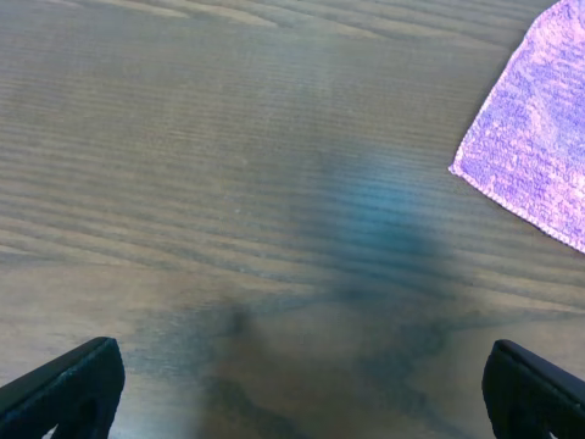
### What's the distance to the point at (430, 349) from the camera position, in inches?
6.8 in

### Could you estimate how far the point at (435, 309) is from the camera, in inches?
7.2 in

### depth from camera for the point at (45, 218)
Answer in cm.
19.9 cm

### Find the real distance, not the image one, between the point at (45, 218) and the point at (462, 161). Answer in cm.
22.2 cm

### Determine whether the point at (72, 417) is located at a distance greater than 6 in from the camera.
no

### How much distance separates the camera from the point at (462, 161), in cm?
21.9 cm

